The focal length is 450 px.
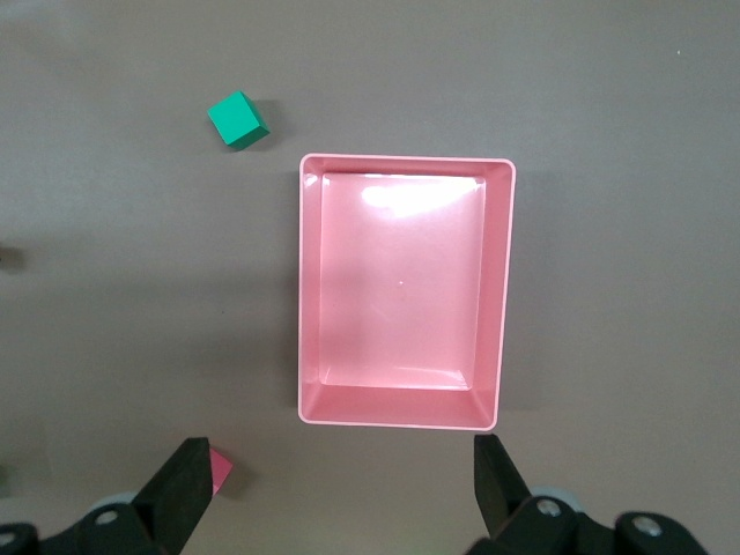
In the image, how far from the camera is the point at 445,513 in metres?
0.67

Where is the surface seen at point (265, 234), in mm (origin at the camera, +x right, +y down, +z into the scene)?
(-147, -62, 613)

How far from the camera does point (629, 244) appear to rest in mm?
597

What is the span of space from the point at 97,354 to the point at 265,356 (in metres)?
0.25

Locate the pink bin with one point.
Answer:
(502,289)

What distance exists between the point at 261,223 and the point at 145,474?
0.43 metres

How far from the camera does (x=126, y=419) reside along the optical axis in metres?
0.67

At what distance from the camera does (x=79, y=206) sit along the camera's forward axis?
615mm

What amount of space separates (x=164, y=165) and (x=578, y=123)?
0.55 m

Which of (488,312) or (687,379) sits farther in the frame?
(687,379)

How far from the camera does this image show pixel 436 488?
66.5 cm

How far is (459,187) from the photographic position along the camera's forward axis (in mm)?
594

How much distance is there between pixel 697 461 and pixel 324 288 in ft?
1.95

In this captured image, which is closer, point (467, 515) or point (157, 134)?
point (157, 134)

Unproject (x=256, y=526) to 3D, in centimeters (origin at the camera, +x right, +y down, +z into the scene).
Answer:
(-18.0, 38.3, 68.6)

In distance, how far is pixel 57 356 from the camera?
0.65 meters

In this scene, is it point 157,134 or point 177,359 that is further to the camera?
point 177,359

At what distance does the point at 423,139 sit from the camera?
1.919 ft
